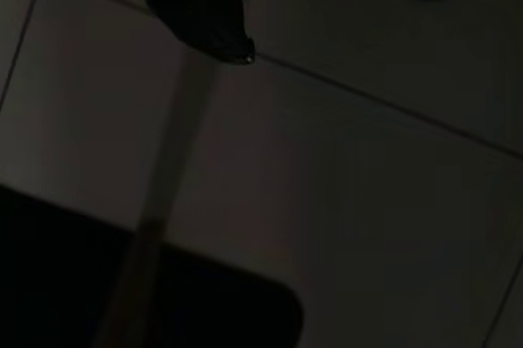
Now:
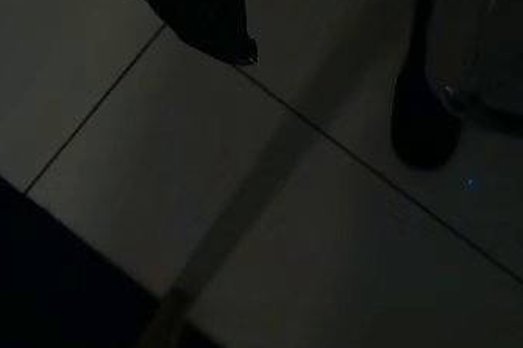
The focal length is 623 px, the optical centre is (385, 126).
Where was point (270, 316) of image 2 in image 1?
[236, 219]
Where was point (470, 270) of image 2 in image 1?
[403, 133]
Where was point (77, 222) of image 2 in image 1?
[36, 188]
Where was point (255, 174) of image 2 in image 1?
[179, 100]
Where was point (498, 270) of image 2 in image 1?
[428, 126]
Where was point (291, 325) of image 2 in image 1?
[257, 222]
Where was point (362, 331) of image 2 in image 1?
[321, 210]
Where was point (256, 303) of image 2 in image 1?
[220, 212]
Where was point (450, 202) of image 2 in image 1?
[367, 76]
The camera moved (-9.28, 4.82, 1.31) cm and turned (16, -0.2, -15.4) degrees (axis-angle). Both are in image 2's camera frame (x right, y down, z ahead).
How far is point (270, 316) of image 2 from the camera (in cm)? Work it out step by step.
Match in image 1: (236, 219)
Lens distortion: small
With the camera's turn undone = (236, 219) rotated by (-16, 0.2, 15.4) degrees = (182, 359)
Parallax in x = 182 - 270 = -88 px
Pixels from centre = 182 - 385 = -203 px
Depth = (focal length × move right - pixels from centre × move ahead) / parallax = (623 × (-9.28) - (-203) × 1.31) / (-88) = (-5781.44 - (-265.93)) / (-88) = -5515.51 / (-88) = 62.7 cm
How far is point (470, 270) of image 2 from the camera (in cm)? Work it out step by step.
Match in image 1: (403, 133)
Lens distortion: small
With the camera's turn undone = (403, 133) rotated by (-16, 0.2, 15.4) degrees = (379, 315)
Parallax in x = 379 - 470 = -91 px
Pixels from centre = 379 - 385 = -6 px
Depth = (focal length × move right - pixels from centre × move ahead) / parallax = (623 × (-9.28) - (-6) × 1.31) / (-91) = (-5781.44 - (-7.86)) / (-91) = -5773.58 / (-91) = 63.4 cm
